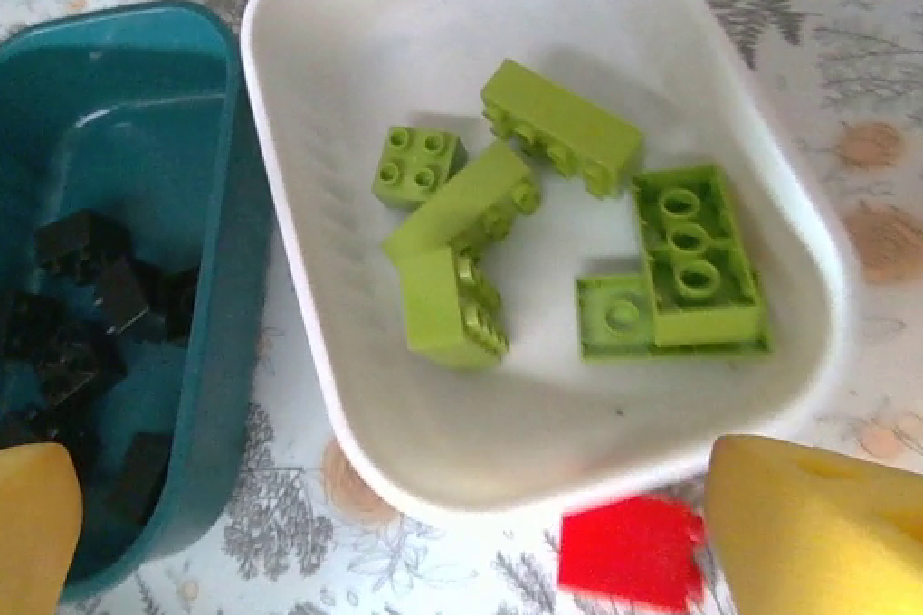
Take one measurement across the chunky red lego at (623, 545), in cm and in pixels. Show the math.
True size ≈ 3.9 cm
Edges: (562, 532), (693, 561)
Size in pixels = sqrt((693 - 562)^2 + (561 - 532)^2) = 134 px
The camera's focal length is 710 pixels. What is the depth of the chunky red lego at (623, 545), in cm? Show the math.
Depth = focal length * true size / size in pixels = 710 * 3.9 / 134 = 20.7 cm
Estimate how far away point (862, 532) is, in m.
0.065
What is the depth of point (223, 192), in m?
0.271
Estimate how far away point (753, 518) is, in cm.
8.1
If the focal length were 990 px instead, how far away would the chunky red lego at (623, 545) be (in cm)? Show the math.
Depth = focal length * true size / size in pixels = 990 * 3.9 / 134 = 28.8 cm
